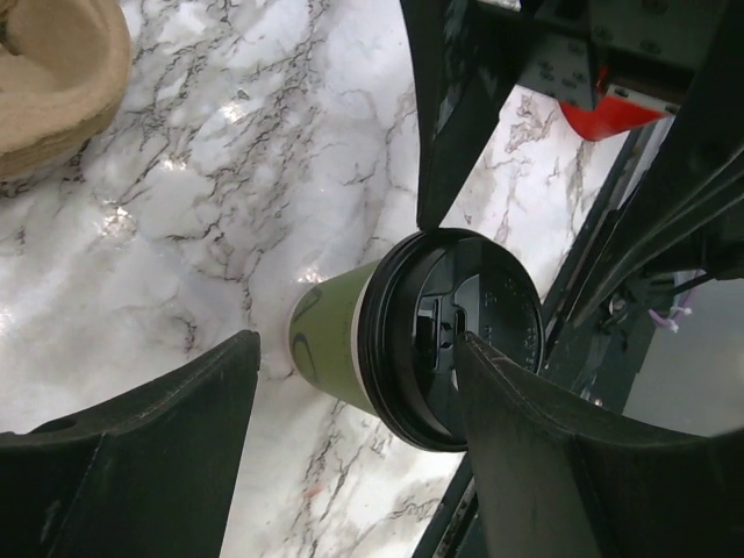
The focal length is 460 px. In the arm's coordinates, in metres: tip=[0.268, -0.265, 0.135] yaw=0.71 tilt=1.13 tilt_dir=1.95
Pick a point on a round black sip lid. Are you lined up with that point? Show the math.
Round black sip lid: pixel (445, 284)
Spot straight below the gripper: (240, 346)
Offset right in the picture: about 0.035 m
Offset up in the picture: about 0.020 m
Picture right, in the arm's axes = (cos(yaw), sin(yaw)) = (cos(0.71), sin(0.71)) = (0.758, 0.652)
Picture up, in the arm's axes = (-sin(yaw), cos(yaw)) = (-0.652, 0.758)
Move = offset right * picture right + offset up * picture up = 0.035 * (0.758, 0.652) + 0.020 * (-0.652, 0.758) = (0.013, 0.038) m
New position = tip + move = (0.268, -0.265) + (0.013, 0.038) = (0.281, -0.227) m
Length of the move = sqrt(0.013^2 + 0.038^2) = 0.040 m
Lined up (within 0.02 m)? 0.040 >= 0.02, so no
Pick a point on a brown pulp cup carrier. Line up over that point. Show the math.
Brown pulp cup carrier: pixel (65, 49)
Spot straight below the gripper: (240, 346)
Offset right in the picture: about -0.088 m
Offset up in the picture: about 0.109 m
Picture right, in the arm's axes = (cos(yaw), sin(yaw)) = (cos(0.71), sin(0.71)) = (0.758, 0.652)
Picture up, in the arm's axes = (-sin(yaw), cos(yaw)) = (-0.652, 0.758)
Move = offset right * picture right + offset up * picture up = -0.088 * (0.758, 0.652) + 0.109 * (-0.652, 0.758) = (-0.138, 0.025) m
New position = tip + move = (0.268, -0.265) + (-0.138, 0.025) = (0.130, -0.240) m
Length of the move = sqrt((-0.138)^2 + 0.025^2) = 0.140 m
Lined up before moving (within 0.02 m)? 0.140 >= 0.02, so no
